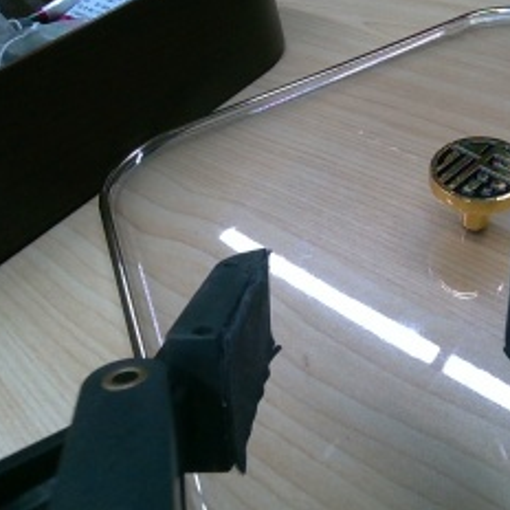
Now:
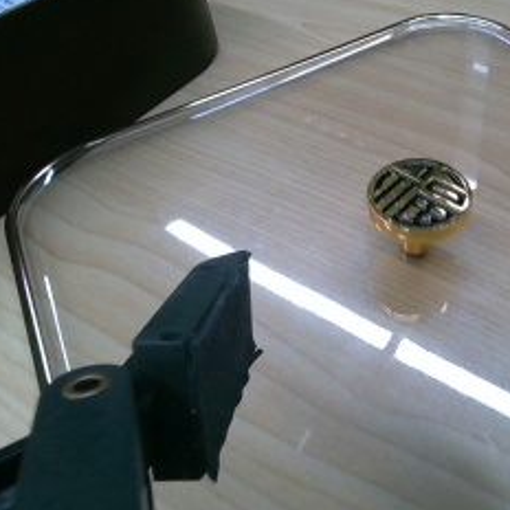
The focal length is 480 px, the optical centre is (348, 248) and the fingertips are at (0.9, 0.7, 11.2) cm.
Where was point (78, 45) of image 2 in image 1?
[161, 42]
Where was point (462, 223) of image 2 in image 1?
out of view
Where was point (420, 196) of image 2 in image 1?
[481, 171]
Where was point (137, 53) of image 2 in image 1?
[213, 50]
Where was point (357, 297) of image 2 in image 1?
[418, 270]
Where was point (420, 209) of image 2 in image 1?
[481, 183]
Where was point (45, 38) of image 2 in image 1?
[134, 37]
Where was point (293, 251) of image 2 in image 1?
[356, 227]
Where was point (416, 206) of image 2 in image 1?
[477, 180]
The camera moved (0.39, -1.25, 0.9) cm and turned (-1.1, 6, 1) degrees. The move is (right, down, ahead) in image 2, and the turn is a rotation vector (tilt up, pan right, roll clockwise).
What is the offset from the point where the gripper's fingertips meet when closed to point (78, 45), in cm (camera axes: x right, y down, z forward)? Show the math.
Match in image 1: (161, 42)
Lens distortion: small
Without the rotation = (161, 42) rotated by (1.1, -6, -1) degrees = (94, 24)
Parallax in y = 24 - 45 = -21 px
Pixels from centre = 24 - 248 = -224 px
Depth = (focal length * move down - pixels from centre * move ahead) / parallax = (480 * (-1.25) - (-224) * 0.9) / (-21) = (-600 - (-201.6)) / (-21) = -398.4 / (-21) = 19.0 cm
Right of the camera = (x - centre x) * depth / focal length = (78 - 348) * 19.0 / 480 = -10.7 cm
Down from the camera = (y - centre y) * depth / focal length = (45 - 248) * 19.0 / 480 = -8.0 cm
Offset = (right, down, depth) - fingertips = (-10.7, -8.0, 19.0) - (0.9, 0.7, 11.2) = (-11.6, -8.7, 7.8) cm
Between the fingers? no
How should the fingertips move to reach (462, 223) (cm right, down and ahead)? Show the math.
Match in image 1: out of view, so can't triangulate
Depth by eye: about 14.5 cm
Right of the camera = (x - centre x) * depth / focal length = (462 - 348) * 14.5 / 480 = 3.4 cm
Down from the camera = (y - centre y) * depth / focal length = (223 - 248) * 14.5 / 480 = -0.8 cm
Offset = (right, down, depth) - fingertips = (3.4, -0.8, 14.5) - (0.9, 0.7, 11.2) = (2.5, -1.5, 3.3) cm
Between the fingers? no
